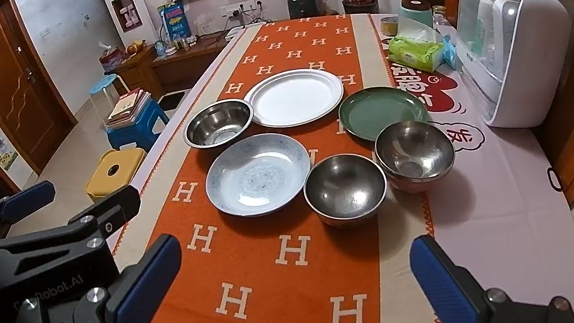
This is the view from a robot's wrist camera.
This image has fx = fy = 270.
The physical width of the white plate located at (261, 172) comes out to 0.179 m.
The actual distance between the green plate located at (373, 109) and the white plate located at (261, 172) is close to 0.257 m.
